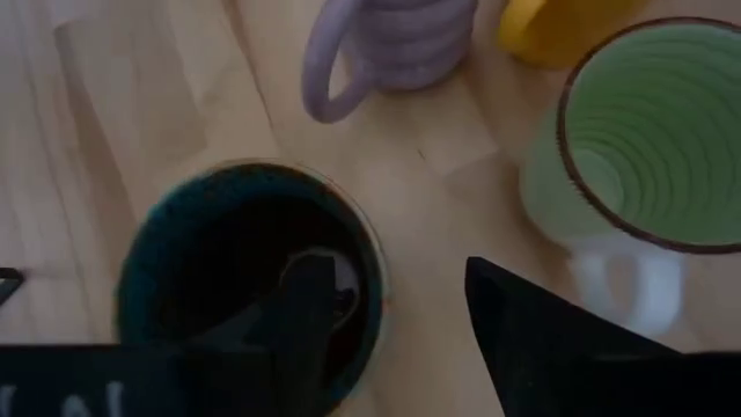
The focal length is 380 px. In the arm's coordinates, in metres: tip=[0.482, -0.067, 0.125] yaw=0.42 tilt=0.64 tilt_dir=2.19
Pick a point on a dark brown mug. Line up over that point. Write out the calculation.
Dark brown mug: at (232, 255)
Going straight down, the gripper lands at: (421, 298)
Gap right in the picture ≈ -0.089 m
Gap up in the picture ≈ 0.018 m
Picture right, in the arm's axes = (cos(yaw), sin(yaw)) = (cos(0.42), sin(0.42)) = (0.913, 0.408)
Picture up, in the arm's axes = (-sin(yaw), cos(yaw)) = (-0.408, 0.913)
Move = gap right * picture right + gap up * picture up = -0.089 * (0.913, 0.408) + 0.018 * (-0.408, 0.913) = (-0.089, -0.020) m
Goal = tip + move = (0.482, -0.067) + (-0.089, -0.020) = (0.393, -0.087) m
Distance to move = sqrt((-0.089)^2 + (-0.020)^2) = 0.091 m
Lined up to begin with (within 0.02 m)? 0.091 >= 0.02, so no
